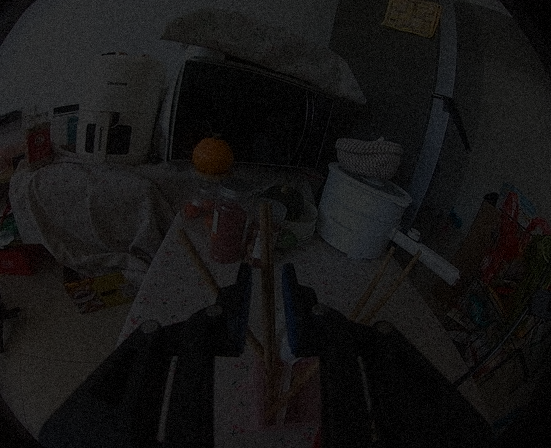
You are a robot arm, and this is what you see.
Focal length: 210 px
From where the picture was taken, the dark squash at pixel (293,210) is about 44.3cm away.
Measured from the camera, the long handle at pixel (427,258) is 36.9cm away.
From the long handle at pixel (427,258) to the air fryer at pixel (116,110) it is 79.2cm.
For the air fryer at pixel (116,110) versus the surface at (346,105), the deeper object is the surface at (346,105).
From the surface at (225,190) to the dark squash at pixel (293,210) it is 17.8cm.
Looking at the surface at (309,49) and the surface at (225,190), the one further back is the surface at (309,49).
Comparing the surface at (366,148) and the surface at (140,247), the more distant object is the surface at (140,247).
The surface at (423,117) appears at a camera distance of 46.2cm.
